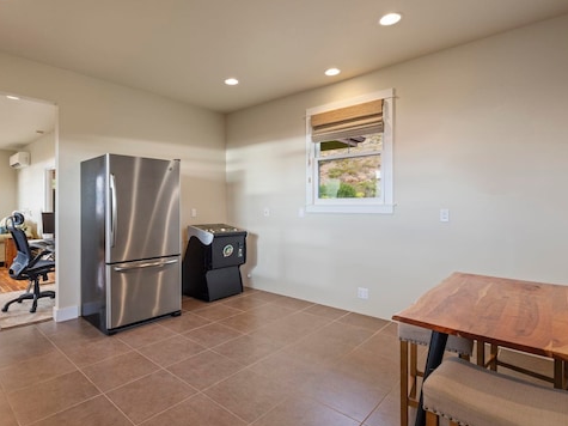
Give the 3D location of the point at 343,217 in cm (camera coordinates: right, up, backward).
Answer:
(66, -4, -387)

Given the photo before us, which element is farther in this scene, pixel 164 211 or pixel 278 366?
pixel 164 211

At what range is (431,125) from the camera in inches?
130

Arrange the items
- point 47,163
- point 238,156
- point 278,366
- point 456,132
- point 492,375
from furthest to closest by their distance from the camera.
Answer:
point 47,163 → point 238,156 → point 456,132 → point 278,366 → point 492,375

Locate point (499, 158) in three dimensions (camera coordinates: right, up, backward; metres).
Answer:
(1.78, 0.46, -2.97)

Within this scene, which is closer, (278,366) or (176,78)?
(278,366)

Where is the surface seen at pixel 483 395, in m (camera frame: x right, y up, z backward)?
(0.71, -0.66, -1.29)

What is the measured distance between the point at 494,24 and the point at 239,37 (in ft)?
6.69

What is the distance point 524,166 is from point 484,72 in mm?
872

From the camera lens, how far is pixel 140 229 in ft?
10.5

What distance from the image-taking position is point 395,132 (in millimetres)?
3487

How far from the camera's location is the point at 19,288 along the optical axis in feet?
14.9

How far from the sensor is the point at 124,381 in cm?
222

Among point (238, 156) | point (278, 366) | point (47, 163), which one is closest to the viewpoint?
point (278, 366)

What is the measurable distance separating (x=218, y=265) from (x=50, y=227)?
9.19 feet

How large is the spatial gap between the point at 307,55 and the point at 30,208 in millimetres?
7144

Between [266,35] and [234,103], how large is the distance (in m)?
1.88

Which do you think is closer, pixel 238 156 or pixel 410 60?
pixel 410 60

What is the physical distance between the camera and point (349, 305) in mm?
3850

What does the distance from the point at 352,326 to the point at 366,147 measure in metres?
1.90

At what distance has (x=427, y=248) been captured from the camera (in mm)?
3331

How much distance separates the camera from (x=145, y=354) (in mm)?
2633

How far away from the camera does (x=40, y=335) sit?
2.89m
